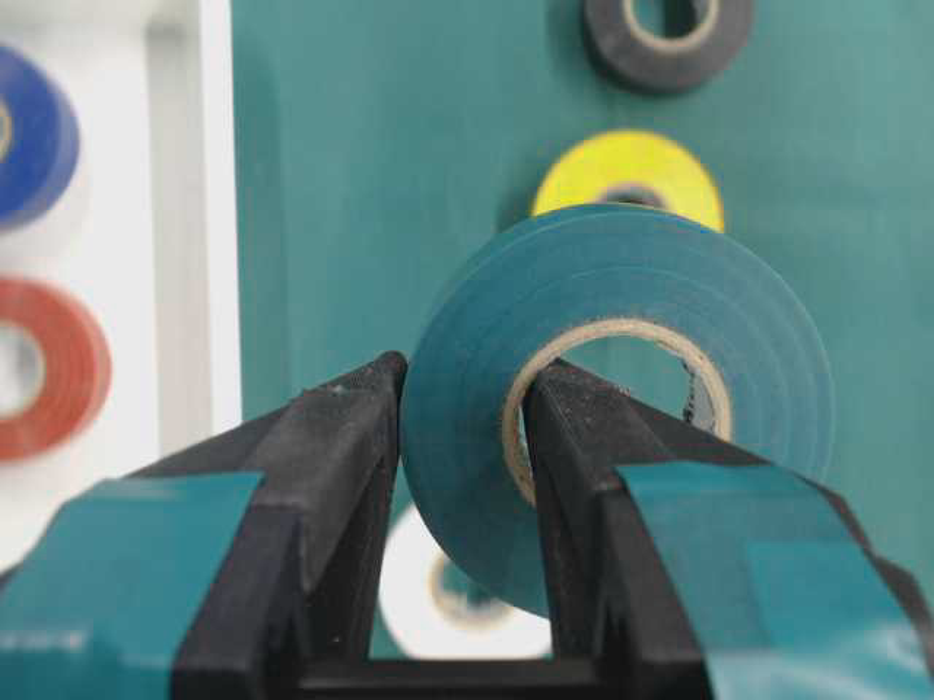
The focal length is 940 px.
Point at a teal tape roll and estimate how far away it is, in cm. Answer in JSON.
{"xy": [581, 266], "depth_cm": 14.0}
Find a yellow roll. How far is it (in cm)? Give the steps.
Position in the image: (618, 166)
Edge pixels: (550, 168), (714, 184)
Span in pixels = sqrt((714 - 550)^2 + (184 - 168)^2) = 165 px
Physical span ≈ 6.6 cm
Depth = focal length * physical span / span in pixels = 940 * 6.6 / 165 = 37.6 cm
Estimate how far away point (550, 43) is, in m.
0.392
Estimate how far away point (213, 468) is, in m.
0.101
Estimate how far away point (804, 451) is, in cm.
14.7
